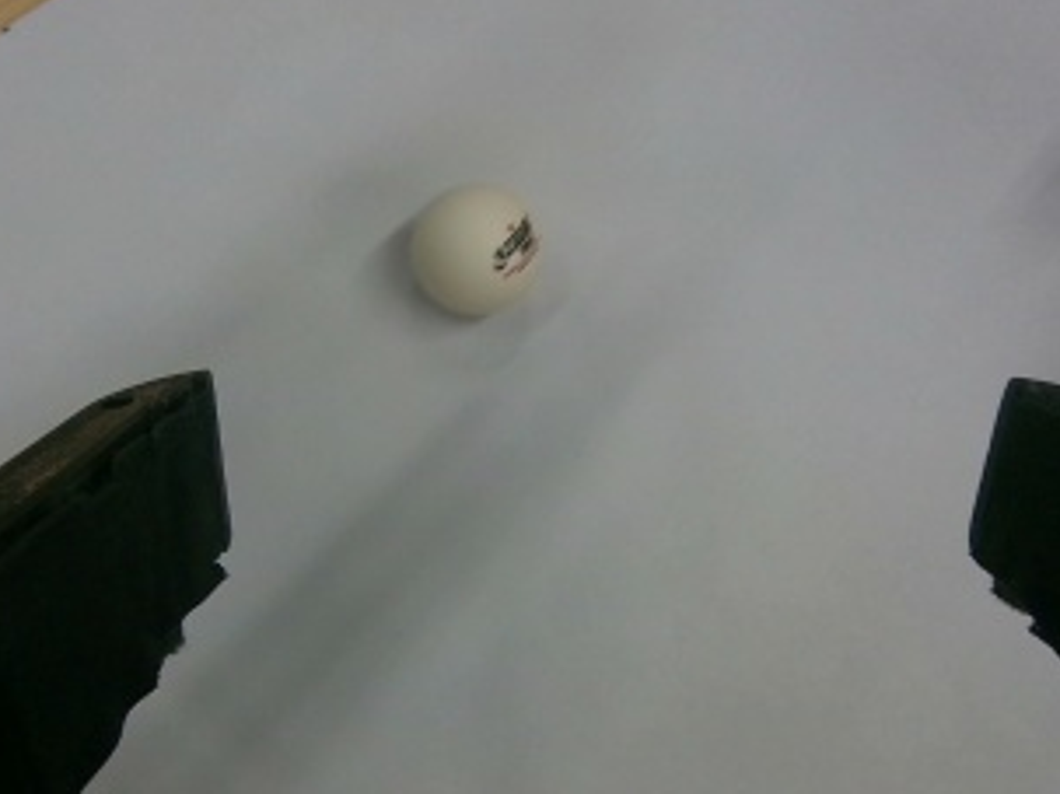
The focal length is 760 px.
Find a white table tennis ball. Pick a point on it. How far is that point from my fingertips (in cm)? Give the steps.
Where the fingertips would meet: at (593, 425), depth ≈ 11.4 cm
White table tennis ball: at (474, 239), depth ≈ 21.6 cm
Ahead = object depth − fingertip depth = 21.6 − 11.4 = 10.2 cm
Right of the fingertips ≈ -2.5 cm
Down from the fingertips ≈ -4.6 cm
Total distance = √(ahead² + right² + down²) = √(10.2² + (-2.5)² + (-4.6)²) = 11.5 cm
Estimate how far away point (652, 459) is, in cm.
24.3
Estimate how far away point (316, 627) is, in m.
0.217
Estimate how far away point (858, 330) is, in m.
0.265
